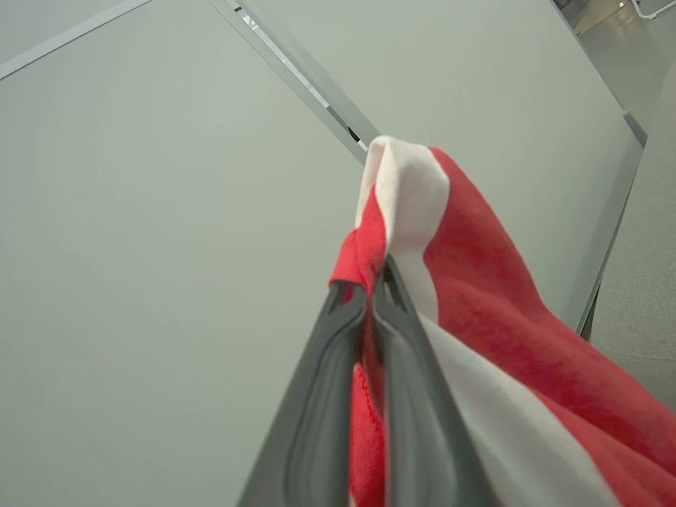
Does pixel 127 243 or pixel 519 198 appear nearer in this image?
pixel 127 243

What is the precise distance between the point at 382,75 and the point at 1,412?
83.9 cm

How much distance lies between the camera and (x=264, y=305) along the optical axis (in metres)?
0.574

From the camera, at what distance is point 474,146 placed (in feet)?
2.681

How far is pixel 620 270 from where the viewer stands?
22.08 inches

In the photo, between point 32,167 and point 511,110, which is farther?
point 511,110

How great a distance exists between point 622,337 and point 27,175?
888 millimetres

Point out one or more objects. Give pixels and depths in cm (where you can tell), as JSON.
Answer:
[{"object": "pale wall panel", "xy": [118, 246], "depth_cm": 49.9}, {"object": "red garment", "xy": [491, 295]}]

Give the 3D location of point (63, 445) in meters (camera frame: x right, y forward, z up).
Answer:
(-0.348, 0.439, -0.243)

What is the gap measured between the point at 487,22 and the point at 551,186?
49.5cm

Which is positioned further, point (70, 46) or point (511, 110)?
point (511, 110)

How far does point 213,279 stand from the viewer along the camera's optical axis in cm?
54.5

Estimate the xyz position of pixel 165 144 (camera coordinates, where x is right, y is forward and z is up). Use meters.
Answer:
(-0.271, 0.543, 0.173)

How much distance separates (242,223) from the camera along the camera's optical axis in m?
0.576

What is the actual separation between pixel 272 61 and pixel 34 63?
0.363m

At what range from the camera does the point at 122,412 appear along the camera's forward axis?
0.472 meters

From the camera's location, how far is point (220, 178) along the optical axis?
22.46 inches

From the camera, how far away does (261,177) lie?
600mm
